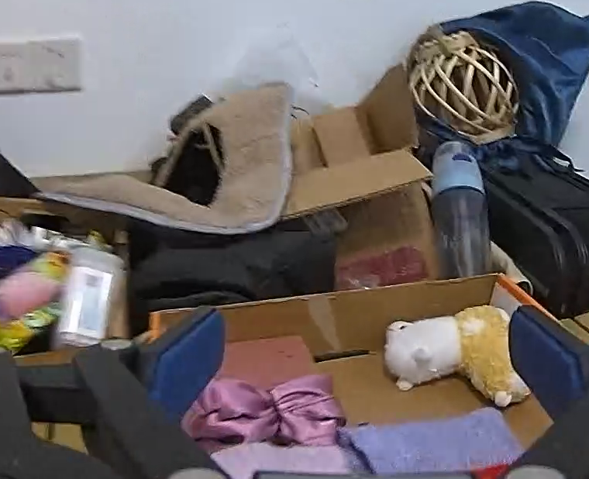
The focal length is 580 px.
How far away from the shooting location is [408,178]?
59.7cm

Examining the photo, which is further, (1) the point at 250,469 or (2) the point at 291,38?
(2) the point at 291,38

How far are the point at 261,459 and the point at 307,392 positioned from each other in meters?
0.071

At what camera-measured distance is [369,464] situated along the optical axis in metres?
0.350

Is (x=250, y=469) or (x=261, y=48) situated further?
(x=261, y=48)

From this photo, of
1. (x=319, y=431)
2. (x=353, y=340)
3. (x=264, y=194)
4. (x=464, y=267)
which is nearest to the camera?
(x=319, y=431)

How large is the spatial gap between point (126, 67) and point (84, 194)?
1.235 ft

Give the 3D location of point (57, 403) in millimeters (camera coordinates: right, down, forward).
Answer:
(-40, 28, 90)

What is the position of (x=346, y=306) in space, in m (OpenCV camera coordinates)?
(0.044, 0.059, 0.503)

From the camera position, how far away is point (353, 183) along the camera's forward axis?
2.031 feet

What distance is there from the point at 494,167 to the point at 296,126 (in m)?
0.329

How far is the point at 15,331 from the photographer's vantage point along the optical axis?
0.419m

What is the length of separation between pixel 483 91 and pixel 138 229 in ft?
1.964

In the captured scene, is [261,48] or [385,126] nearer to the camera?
[385,126]

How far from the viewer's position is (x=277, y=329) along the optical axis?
49.4cm

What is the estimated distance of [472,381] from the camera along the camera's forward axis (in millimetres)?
462

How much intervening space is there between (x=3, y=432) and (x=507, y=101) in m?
0.941

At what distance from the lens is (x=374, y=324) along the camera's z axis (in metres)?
0.517

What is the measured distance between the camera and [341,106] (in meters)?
0.977

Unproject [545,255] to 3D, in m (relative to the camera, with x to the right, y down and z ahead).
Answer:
(0.271, 0.021, 0.588)

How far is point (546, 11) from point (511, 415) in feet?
2.382

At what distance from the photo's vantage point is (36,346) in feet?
1.397

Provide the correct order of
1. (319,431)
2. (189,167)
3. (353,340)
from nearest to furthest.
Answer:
(319,431) < (353,340) < (189,167)
